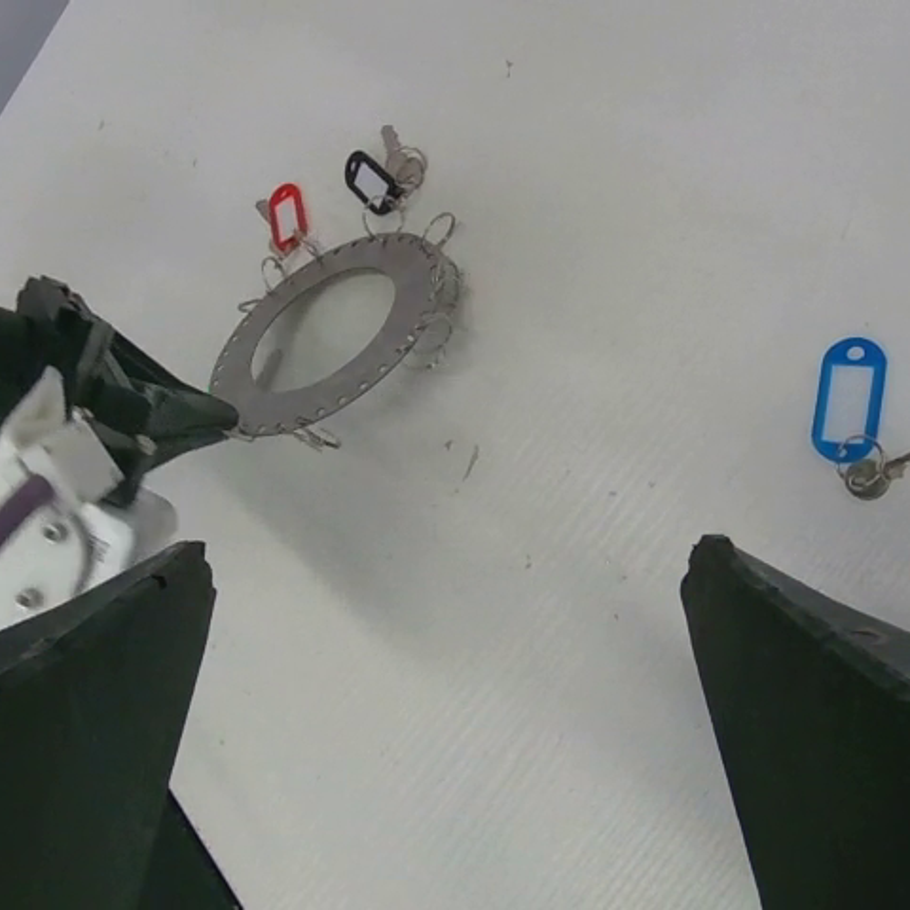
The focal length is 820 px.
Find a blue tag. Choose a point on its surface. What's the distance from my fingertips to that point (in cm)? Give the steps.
Where the fingertips would meet: pixel (447, 560), depth ≈ 14.9 cm
Blue tag: pixel (857, 361), depth ≈ 30.8 cm
Ahead = object depth - fingertip depth = 30.8 - 14.9 = 15.9 cm
Right of the fingertips ≈ 15.4 cm
Down from the fingertips ≈ -5.6 cm
Distance = √(ahead² + right² + down²) = √(15.9² + 15.4² + (-5.6)²) = 22.8 cm
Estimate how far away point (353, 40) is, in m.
0.500
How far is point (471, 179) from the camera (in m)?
0.426
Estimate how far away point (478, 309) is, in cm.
40.3
